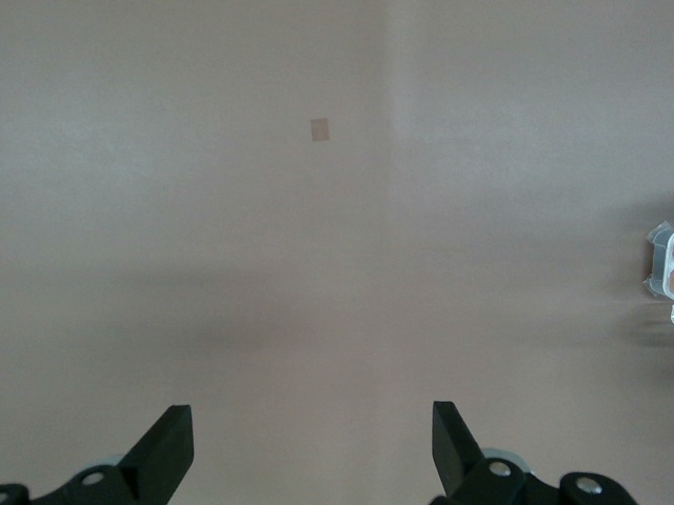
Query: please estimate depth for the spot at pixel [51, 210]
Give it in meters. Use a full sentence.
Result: From the viewpoint of this photo, the spot at pixel [51, 210] is 0.577 m away.
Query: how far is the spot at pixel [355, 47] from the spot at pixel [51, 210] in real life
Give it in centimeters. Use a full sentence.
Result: The distance from the spot at pixel [51, 210] to the spot at pixel [355, 47] is 48.4 cm.
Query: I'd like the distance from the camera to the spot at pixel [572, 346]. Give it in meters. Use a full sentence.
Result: From the lens, the spot at pixel [572, 346] is about 0.596 m away.
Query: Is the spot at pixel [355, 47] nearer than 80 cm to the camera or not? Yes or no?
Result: Yes.
